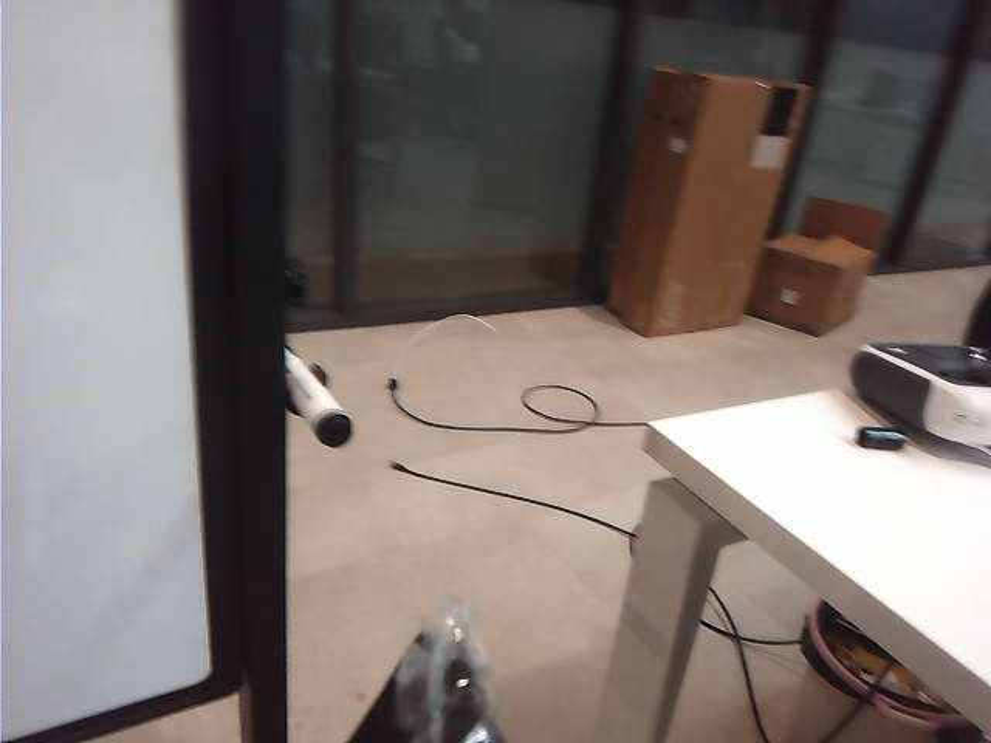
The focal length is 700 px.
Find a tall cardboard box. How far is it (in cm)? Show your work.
Location: (717, 132)
Endpoints: (679, 332), (731, 77)
Size in pixels = √((731 - 679)² + (332 - 77)²) = 260 px
True size ≈ 95.2 cm
Distance from the camera = focal length · true size / size in pixels = 700 · 95.2 / 260 = 256.3 cm
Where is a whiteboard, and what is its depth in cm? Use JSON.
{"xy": [104, 584], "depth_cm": 32.2}
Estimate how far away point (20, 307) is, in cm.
26.0
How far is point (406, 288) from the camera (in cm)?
260.4
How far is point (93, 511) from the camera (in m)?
0.306
